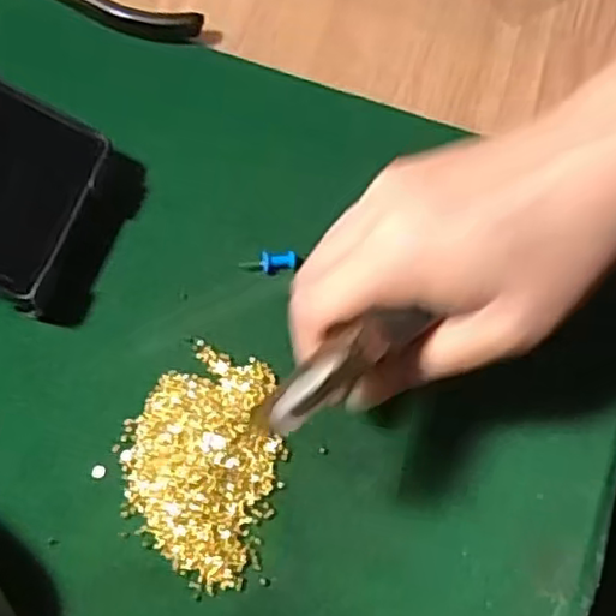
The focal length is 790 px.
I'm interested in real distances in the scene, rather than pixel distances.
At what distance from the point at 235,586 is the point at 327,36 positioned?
0.239m

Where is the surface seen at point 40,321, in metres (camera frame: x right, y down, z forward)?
(-0.107, 0.005, 0.307)

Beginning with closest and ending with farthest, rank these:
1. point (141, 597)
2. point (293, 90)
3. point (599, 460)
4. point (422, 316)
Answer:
1. point (422, 316)
2. point (141, 597)
3. point (599, 460)
4. point (293, 90)

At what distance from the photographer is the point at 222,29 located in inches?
14.40

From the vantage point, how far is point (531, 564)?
0.948 feet

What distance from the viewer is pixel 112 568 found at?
0.901 ft

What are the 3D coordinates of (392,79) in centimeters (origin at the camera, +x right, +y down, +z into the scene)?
(3.4, -9.7, 36.4)

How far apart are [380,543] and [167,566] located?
78 millimetres

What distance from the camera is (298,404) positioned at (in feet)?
0.679

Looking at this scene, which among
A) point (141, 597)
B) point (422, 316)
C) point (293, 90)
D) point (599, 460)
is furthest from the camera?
point (293, 90)

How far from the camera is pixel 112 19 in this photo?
13.93 inches

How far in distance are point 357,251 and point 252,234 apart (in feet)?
0.315

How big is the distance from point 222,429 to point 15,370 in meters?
0.086

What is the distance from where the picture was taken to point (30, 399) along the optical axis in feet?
0.964

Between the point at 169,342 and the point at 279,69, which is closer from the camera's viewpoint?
the point at 169,342

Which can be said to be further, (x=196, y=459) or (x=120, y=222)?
(x=120, y=222)

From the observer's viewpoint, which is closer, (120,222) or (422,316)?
(422,316)

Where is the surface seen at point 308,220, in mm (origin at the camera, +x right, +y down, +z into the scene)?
(-1, -34, 328)

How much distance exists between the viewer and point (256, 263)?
0.321 meters

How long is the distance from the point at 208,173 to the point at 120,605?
177mm

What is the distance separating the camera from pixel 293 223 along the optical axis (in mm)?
327

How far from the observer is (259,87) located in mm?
355

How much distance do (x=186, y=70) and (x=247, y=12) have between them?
0.041 meters
